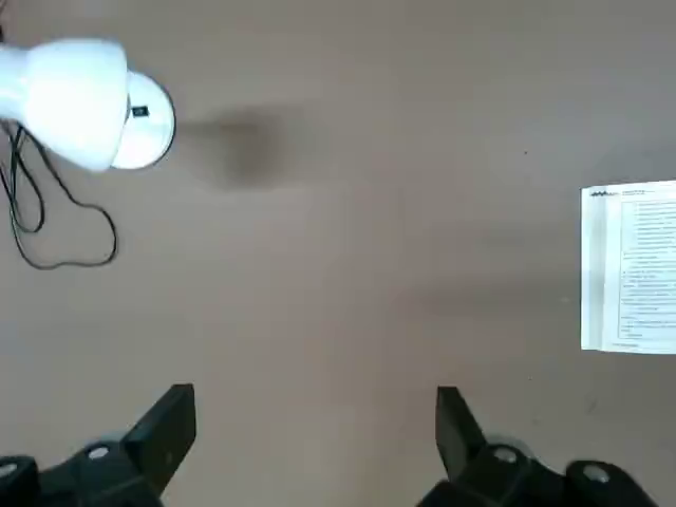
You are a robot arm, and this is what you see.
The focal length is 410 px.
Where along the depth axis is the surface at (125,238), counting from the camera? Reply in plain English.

The surface at (125,238) appears at a camera distance of 63.1 cm.

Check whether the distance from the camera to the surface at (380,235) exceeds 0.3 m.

Yes

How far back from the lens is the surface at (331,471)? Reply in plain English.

The estimated depth of the surface at (331,471) from the camera is 66.2 cm.

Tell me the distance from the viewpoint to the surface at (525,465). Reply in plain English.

From the lens, the surface at (525,465) is about 9.2 cm away.

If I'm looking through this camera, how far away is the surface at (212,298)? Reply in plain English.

In this image, the depth of the surface at (212,298) is roughly 63.5 cm.

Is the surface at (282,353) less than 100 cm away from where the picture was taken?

Yes

